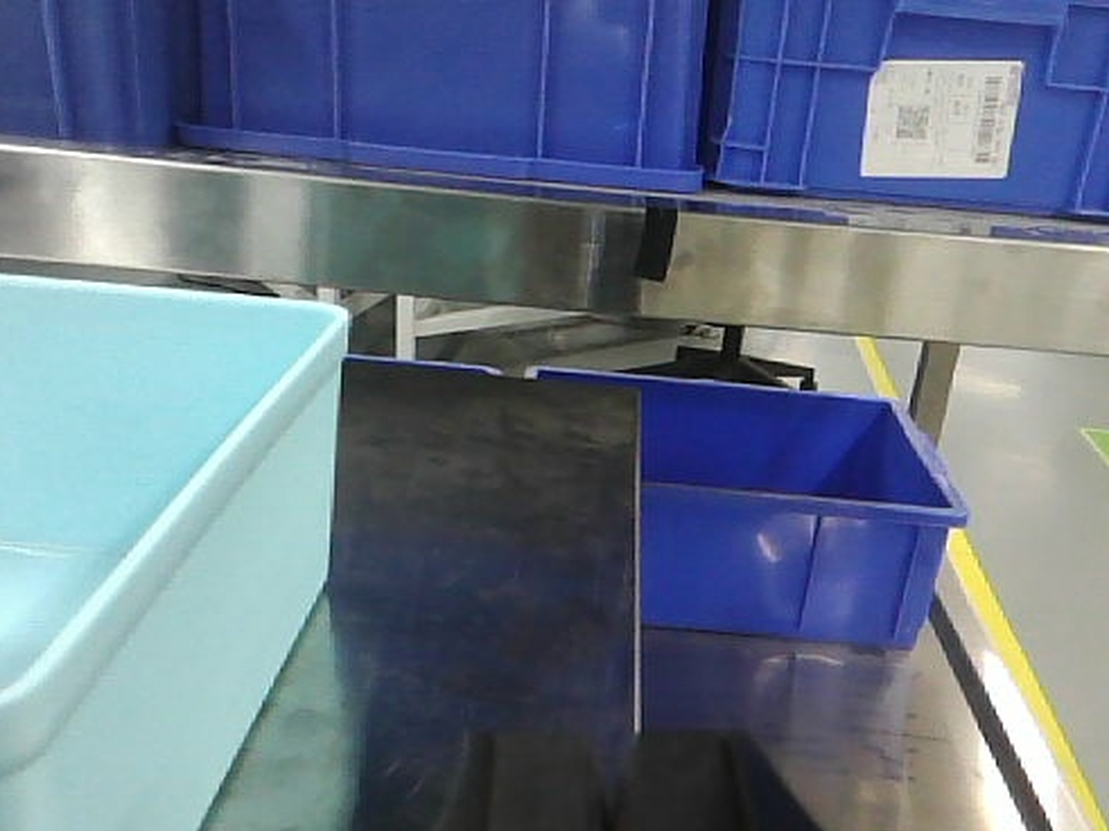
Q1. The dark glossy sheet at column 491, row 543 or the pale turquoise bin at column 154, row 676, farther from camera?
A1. dark glossy sheet

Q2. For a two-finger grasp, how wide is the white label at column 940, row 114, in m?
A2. 0.095

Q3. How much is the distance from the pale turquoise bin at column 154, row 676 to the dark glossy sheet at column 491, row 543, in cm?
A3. 21.8

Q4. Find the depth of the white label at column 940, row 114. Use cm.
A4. 72.1

